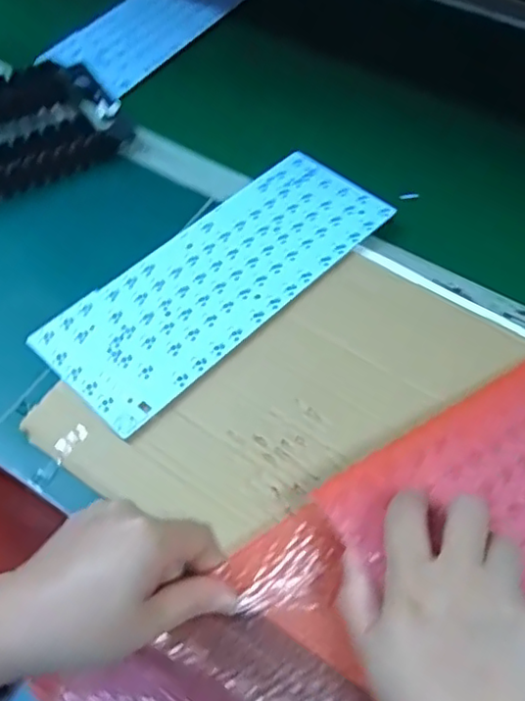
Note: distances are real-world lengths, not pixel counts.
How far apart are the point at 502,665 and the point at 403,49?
0.824m

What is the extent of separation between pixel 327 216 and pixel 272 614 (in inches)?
13.22

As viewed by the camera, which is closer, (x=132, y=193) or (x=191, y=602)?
(x=191, y=602)

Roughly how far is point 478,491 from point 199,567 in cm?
17.9

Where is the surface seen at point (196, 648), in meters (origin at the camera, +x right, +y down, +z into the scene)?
(-0.038, 0.168, 0.349)

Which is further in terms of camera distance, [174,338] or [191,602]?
[174,338]

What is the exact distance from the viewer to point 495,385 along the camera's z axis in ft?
1.446

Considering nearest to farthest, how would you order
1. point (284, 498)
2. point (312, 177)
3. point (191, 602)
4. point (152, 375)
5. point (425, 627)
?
point (425, 627)
point (191, 602)
point (284, 498)
point (152, 375)
point (312, 177)

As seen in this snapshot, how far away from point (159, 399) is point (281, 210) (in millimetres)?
215

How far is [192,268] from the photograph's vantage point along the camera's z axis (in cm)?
51.8

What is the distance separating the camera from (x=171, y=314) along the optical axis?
19.31 inches

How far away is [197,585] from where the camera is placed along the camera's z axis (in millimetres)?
352

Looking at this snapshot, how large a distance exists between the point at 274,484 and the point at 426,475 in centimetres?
9.9

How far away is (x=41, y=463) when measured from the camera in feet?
1.434

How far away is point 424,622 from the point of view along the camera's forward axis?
0.992 feet

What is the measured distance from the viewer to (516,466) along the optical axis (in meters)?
0.411

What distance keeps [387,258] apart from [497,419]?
182 millimetres

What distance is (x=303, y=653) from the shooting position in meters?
0.356

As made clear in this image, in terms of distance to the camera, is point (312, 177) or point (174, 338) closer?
point (174, 338)

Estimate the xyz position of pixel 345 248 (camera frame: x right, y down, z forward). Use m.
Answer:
(0.070, -0.087, 0.531)

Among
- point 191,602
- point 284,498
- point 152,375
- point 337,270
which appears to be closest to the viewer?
point 191,602

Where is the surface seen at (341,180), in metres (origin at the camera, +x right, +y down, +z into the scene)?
(0.073, -0.158, 0.584)

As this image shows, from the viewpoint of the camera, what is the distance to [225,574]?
36.8 centimetres
